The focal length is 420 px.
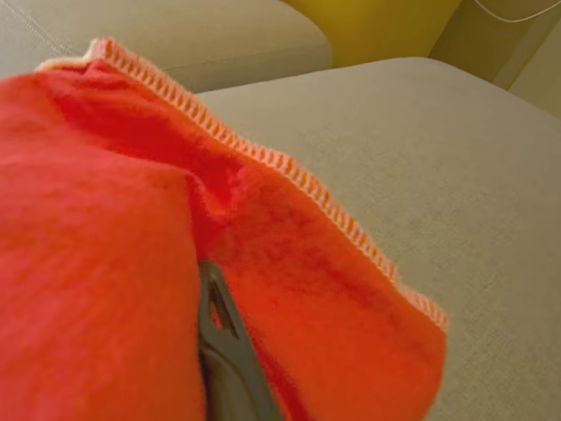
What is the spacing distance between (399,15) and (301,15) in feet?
0.606

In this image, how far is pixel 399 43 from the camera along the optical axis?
856 millimetres

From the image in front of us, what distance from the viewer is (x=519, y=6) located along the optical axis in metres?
0.894

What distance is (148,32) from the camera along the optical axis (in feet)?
1.713

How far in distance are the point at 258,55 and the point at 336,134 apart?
0.839ft

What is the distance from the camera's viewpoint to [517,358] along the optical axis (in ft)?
0.958

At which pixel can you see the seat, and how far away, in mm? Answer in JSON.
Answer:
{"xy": [535, 241], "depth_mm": 404}

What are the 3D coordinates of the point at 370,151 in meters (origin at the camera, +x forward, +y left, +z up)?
(0.431, -0.082, 0.056)

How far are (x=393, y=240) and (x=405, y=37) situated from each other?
63.9 cm

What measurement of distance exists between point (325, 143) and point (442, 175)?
0.368 feet

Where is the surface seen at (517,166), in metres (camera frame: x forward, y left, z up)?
(0.511, -0.244, 0.047)

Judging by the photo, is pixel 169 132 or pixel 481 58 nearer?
pixel 169 132

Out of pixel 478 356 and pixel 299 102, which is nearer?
pixel 478 356

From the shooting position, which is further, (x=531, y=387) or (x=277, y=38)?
(x=277, y=38)

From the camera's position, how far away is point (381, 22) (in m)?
0.799

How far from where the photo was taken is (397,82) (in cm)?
60.9

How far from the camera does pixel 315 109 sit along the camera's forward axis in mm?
478

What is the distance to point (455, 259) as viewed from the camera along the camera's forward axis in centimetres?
34.5
